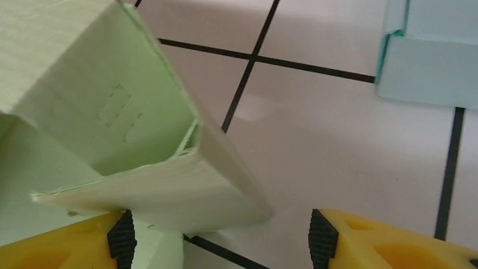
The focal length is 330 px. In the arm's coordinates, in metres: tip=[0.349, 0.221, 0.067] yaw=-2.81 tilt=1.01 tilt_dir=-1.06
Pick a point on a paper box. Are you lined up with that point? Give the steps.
Paper box: pixel (109, 133)
Going straight down, the gripper lands at: (258, 250)
Gap right in the image ~ -0.020 m
Gap up in the image ~ 0.019 m
Image right, in the arm's axes = (cos(yaw), sin(yaw)) = (cos(-2.81), sin(-2.81)) = (-0.946, -0.326)
Image up, in the arm's axes = (-sin(yaw), cos(yaw)) = (0.326, -0.946)
Move = gap right * image right + gap up * image up = -0.020 * (-0.946, -0.326) + 0.019 * (0.326, -0.946) = (0.025, -0.011) m
Goal = tip + move = (0.349, 0.221) + (0.025, -0.011) = (0.374, 0.210) m
Distance to move = sqrt(0.025**2 + (-0.011)**2) = 0.027 m
Lined up (within 0.02 m)? 0.027 >= 0.02, so no
